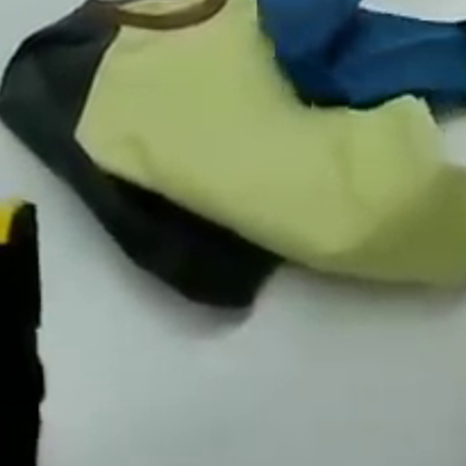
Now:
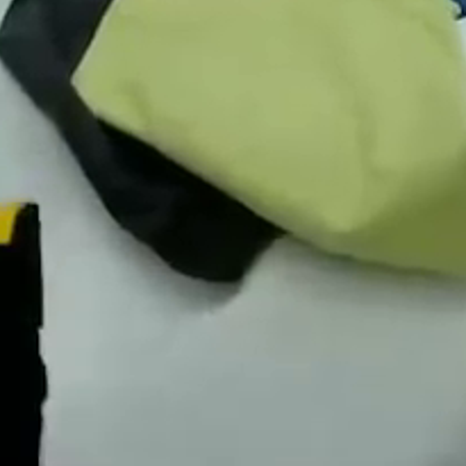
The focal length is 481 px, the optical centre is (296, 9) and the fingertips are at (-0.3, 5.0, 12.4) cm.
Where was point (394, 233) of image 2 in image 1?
[379, 251]
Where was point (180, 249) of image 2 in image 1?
[193, 281]
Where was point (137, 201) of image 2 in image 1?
[148, 241]
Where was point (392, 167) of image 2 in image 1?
[371, 196]
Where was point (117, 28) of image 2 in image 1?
[109, 86]
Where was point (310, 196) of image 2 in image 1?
[301, 226]
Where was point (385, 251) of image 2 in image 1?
[373, 267]
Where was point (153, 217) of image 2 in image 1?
[164, 253]
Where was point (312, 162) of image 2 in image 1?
[301, 196]
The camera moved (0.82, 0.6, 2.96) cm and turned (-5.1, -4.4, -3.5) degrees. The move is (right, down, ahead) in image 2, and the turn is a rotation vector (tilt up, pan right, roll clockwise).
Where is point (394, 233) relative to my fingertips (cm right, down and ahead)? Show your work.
Match in image 1: (379, 251)
Lens distortion: too large to triangulate
Depth by eye ≈ 18.7 cm
Right of the camera ≈ 4.2 cm
Down from the camera ≈ 9.6 cm
From the fingertips = (right, down, depth) − fingertips = (4.2, 9.6, 18.7) − (-0.3, 5.0, 12.4) = (4.5, 4.6, 6.3) cm
Between the fingers? no
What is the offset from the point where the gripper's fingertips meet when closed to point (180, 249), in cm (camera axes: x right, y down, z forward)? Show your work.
Match in image 1: (193, 281)
Lens distortion: too large to triangulate
Depth by eye ≈ 17.4 cm
Right of the camera ≈ -4.7 cm
Down from the camera ≈ 9.8 cm
From the fingertips = (right, down, depth) − fingertips = (-4.7, 9.8, 17.4) − (-0.3, 5.0, 12.4) = (-4.4, 4.8, 5.0) cm
Between the fingers? no
